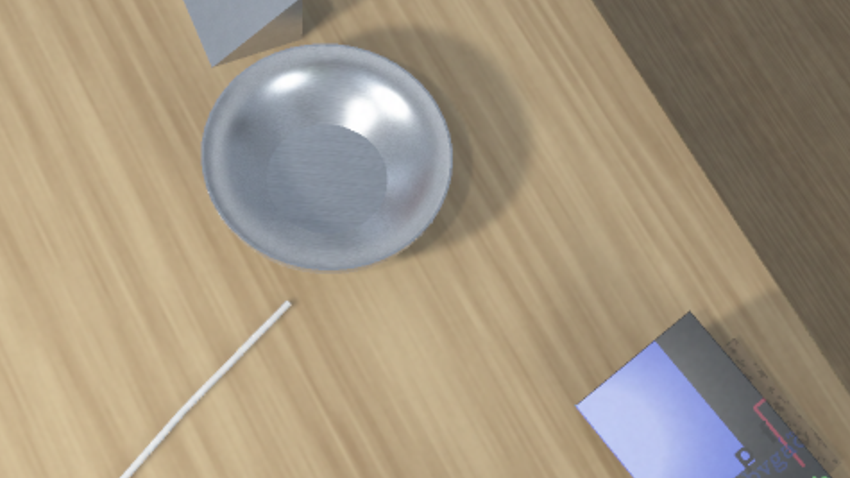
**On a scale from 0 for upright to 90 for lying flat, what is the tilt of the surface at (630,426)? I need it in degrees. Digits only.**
66

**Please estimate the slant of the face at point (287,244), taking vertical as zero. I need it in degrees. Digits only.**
59

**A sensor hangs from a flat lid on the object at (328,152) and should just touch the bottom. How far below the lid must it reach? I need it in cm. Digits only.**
3.0

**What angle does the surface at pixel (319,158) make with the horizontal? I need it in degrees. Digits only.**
0

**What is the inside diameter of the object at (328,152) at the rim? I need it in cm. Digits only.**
12.1

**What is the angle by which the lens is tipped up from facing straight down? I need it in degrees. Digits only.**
22

